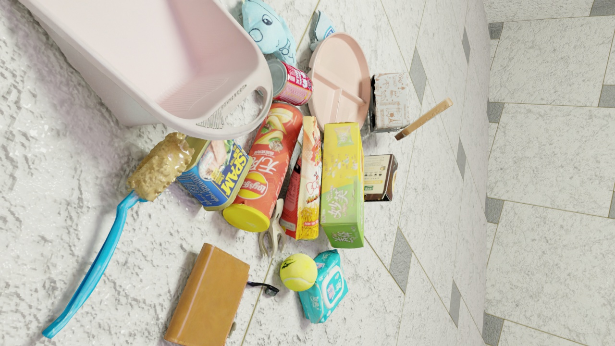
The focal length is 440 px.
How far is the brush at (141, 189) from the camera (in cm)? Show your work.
Edge pixels: (187, 143), (43, 333)
True size across the line of sight ~ 26.3 cm
Size in the image = sqrt((187 - 43)**2 + (333 - 143)**2) = 238 px
Distance = focal length * true size / size in the image = 440 * 26.3 / 238 = 48.6 cm
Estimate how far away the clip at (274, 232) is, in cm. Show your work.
Edge pixels: (283, 200), (259, 248)
True size across the line of sight ~ 9.0 cm
Size in the image = sqrt((283 - 259)**2 + (248 - 200)**2) = 54 px
Distance = focal length * true size / size in the image = 440 * 9.0 / 54 = 73.3 cm
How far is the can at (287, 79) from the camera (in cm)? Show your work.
Edge pixels: (267, 61), (306, 103)
True size across the line of sight ~ 10.0 cm
Size in the image = sqrt((306 - 267)**2 + (103 - 61)**2) = 57 px
Distance = focal length * true size / size in the image = 440 * 10.0 / 57 = 77.2 cm
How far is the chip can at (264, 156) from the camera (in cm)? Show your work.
Edge pixels: (284, 102), (242, 229)
True size across the line of sight ~ 21.5 cm
Size in the image = sqrt((284 - 242)**2 + (229 - 102)**2) = 134 px
Distance = focal length * true size / size in the image = 440 * 21.5 / 134 = 70.6 cm
